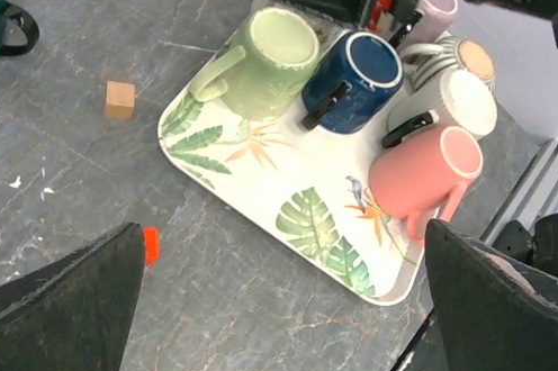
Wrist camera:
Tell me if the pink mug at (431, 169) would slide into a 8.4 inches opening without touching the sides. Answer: Yes.
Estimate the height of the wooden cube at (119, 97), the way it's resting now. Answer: Roughly 1.0 inches.
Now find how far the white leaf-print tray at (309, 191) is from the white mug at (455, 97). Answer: Roughly 7.5 inches.
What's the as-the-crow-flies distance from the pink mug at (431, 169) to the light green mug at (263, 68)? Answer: Roughly 7.5 inches.
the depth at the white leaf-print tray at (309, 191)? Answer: Roughly 20.2 inches.
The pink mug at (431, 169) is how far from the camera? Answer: Roughly 18.9 inches.
